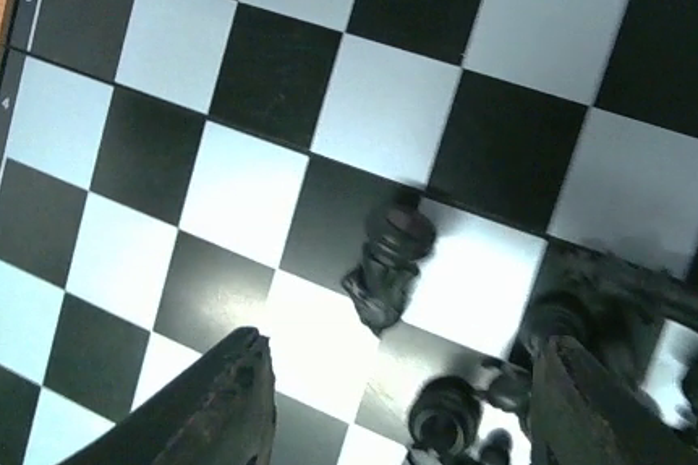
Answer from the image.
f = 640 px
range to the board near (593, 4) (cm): 14.5
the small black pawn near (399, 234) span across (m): 0.014
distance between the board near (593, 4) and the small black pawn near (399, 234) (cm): 7.0
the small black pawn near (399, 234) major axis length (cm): 3.1
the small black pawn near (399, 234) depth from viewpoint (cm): 15.0
